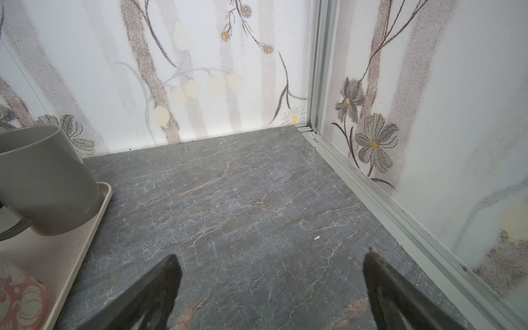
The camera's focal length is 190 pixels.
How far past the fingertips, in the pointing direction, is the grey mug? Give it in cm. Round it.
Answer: 12 cm
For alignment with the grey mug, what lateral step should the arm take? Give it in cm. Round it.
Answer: left by 26 cm
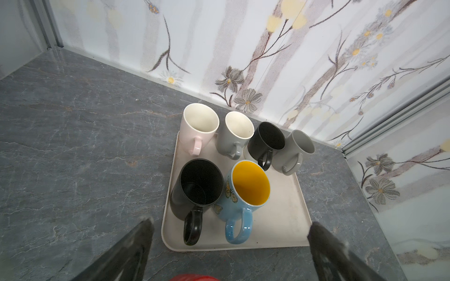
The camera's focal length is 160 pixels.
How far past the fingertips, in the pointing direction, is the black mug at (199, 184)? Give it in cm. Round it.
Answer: 20 cm
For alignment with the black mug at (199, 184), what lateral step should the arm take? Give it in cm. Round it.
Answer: left by 6 cm
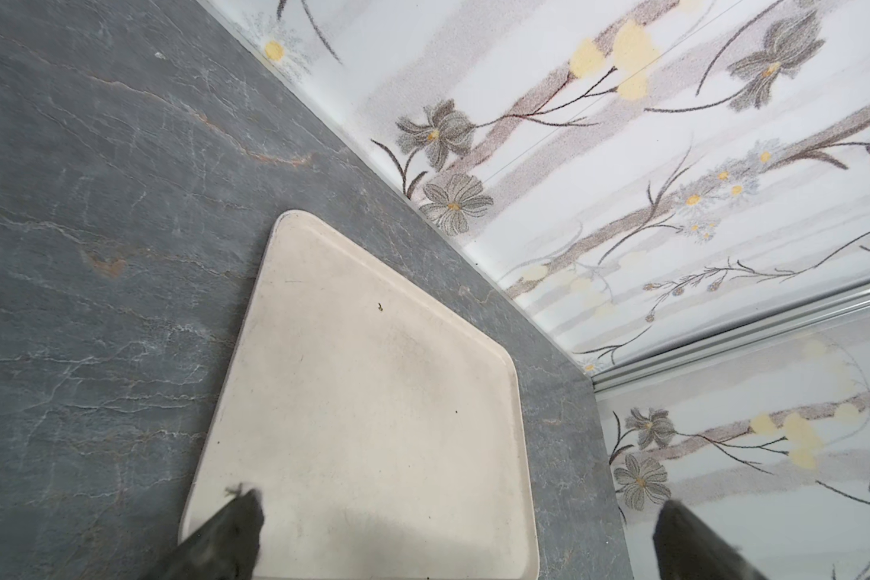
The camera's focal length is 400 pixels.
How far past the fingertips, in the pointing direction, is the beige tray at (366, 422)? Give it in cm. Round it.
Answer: 19 cm
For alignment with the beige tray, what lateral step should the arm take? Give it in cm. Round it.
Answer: left by 7 cm
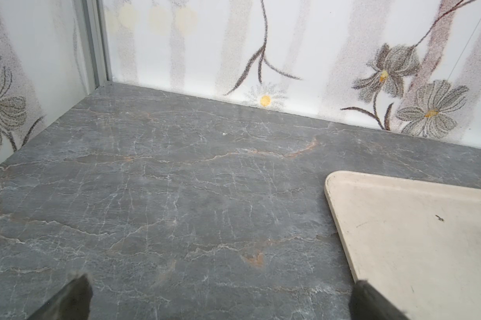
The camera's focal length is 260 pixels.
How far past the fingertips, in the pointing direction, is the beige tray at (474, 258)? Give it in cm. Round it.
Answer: 10 cm
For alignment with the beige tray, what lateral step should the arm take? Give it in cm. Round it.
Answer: right by 23 cm
